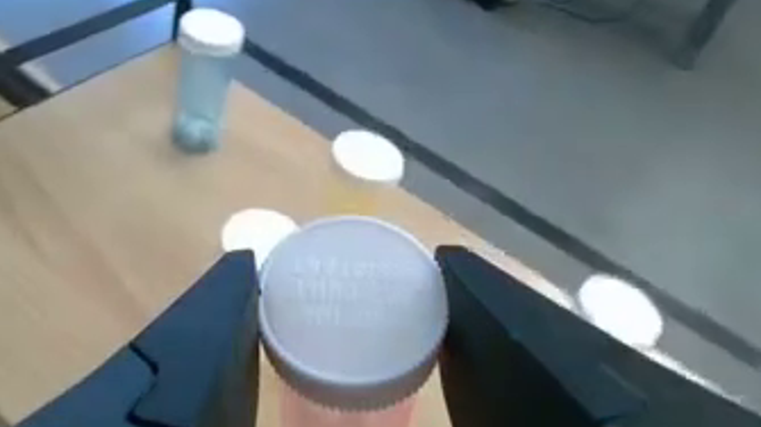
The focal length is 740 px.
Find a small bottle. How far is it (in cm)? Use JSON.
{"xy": [210, 30], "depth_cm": 30.3}
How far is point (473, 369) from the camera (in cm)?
8.4
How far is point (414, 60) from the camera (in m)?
2.34
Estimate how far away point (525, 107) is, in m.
2.25
